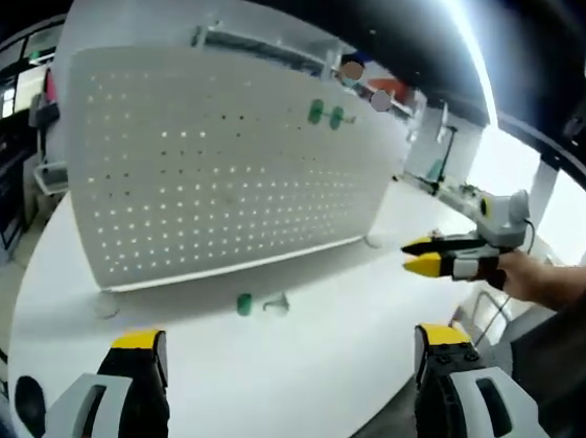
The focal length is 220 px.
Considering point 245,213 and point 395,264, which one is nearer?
point 245,213

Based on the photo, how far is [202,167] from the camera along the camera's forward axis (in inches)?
11.21

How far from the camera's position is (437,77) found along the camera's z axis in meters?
2.800

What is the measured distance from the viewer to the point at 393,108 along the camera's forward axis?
3637 mm

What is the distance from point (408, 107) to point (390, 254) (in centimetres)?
467.2

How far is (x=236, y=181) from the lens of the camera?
1.080ft

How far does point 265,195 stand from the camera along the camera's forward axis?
0.376m

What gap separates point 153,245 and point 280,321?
0.239 meters

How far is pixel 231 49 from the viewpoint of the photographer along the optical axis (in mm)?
2007

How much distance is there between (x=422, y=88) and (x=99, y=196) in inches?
207.09

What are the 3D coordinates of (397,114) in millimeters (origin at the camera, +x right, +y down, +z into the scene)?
(2105, -2125, 3760)

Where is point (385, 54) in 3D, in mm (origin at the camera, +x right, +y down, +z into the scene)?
(1591, -2812, 2761)

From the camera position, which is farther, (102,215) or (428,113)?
(428,113)

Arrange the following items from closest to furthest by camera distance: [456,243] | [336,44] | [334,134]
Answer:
[456,243]
[334,134]
[336,44]

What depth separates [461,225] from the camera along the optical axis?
1195 mm

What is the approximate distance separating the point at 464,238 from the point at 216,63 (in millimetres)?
410

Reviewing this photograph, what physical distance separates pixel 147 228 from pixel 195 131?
15.6 centimetres

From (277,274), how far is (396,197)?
1.075 meters

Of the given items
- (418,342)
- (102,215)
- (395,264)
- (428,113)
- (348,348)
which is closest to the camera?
(418,342)

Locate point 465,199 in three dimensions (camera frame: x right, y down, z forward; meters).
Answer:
(2.758, -0.336, 2.756)

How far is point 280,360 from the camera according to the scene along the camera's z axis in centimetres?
27.4

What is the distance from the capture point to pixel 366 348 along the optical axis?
31.7cm

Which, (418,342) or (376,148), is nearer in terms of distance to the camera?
(418,342)
